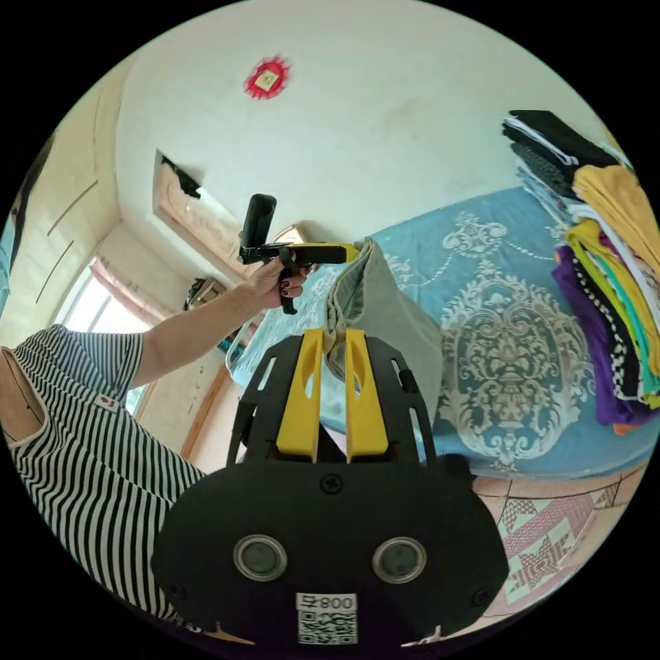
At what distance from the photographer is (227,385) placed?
3.320 meters

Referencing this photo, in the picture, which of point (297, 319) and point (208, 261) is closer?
point (297, 319)

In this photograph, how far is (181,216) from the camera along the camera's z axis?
5.455 ft

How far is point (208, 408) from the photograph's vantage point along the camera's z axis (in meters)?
3.090

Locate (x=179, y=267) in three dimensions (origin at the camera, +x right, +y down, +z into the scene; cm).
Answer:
(-269.4, -119.9, 263.2)

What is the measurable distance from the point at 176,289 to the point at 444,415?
4.022m

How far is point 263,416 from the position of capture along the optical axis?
68mm

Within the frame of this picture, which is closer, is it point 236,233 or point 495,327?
point 495,327

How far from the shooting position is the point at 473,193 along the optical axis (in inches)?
26.00

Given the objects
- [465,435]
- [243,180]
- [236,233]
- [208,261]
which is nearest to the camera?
[465,435]

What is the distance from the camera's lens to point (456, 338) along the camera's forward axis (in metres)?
0.431

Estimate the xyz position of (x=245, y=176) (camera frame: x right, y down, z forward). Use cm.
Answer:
(-62.1, -111.2, 99.7)

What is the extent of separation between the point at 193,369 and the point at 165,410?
941 millimetres

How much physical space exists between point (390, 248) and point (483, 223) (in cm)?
45.3

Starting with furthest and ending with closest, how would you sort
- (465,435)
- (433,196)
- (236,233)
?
(236,233) → (433,196) → (465,435)

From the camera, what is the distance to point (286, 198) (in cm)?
110.5

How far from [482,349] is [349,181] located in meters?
1.060

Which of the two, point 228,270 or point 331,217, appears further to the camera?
point 228,270

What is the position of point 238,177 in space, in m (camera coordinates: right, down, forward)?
(-0.684, -1.135, 1.018)

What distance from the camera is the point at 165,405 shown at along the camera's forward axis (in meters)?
2.525

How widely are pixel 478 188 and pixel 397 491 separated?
1.191 metres

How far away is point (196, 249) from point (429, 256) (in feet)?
8.961

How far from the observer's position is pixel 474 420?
0.298 metres
